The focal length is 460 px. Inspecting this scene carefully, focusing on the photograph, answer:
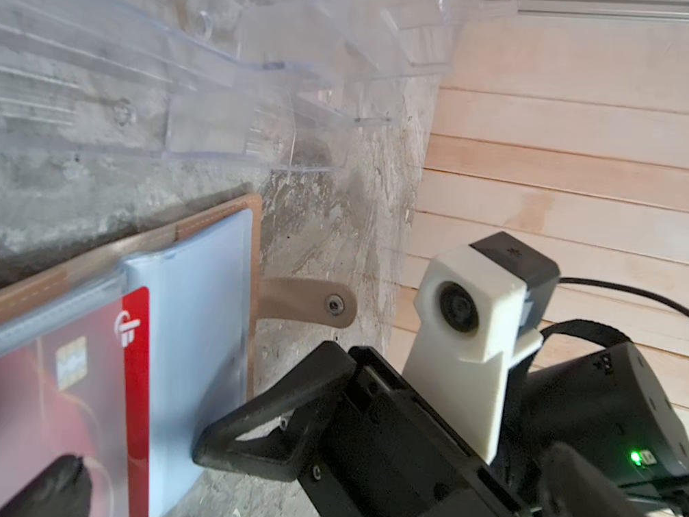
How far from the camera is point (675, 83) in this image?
25.76 inches

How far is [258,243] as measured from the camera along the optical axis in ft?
0.686

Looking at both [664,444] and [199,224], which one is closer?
[199,224]

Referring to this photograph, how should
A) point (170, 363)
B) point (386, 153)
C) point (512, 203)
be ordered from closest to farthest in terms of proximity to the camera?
point (170, 363)
point (386, 153)
point (512, 203)

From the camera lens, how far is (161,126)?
138mm

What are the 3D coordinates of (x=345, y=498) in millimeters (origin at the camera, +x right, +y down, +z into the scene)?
(-1, 94, 205)

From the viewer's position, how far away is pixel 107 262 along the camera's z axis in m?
0.131

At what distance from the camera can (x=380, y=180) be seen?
433mm

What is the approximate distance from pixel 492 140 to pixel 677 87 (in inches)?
9.75

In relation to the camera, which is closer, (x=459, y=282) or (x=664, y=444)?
(x=459, y=282)

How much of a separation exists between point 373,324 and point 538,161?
0.366m

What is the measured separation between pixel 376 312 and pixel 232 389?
352 mm

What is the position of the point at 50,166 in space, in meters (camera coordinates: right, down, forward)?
(-0.072, -0.021, 0.106)

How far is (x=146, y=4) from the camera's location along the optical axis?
0.121 meters

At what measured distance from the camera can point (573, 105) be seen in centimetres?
68.8

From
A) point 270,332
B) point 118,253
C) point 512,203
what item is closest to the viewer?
point 118,253

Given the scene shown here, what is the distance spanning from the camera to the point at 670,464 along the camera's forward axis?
0.213m

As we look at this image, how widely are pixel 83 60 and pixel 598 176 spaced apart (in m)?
0.729

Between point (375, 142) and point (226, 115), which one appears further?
point (375, 142)

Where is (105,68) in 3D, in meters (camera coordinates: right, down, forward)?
(-0.064, -0.047, 0.114)

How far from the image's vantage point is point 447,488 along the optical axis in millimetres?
177

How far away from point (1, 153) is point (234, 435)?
13.2 centimetres
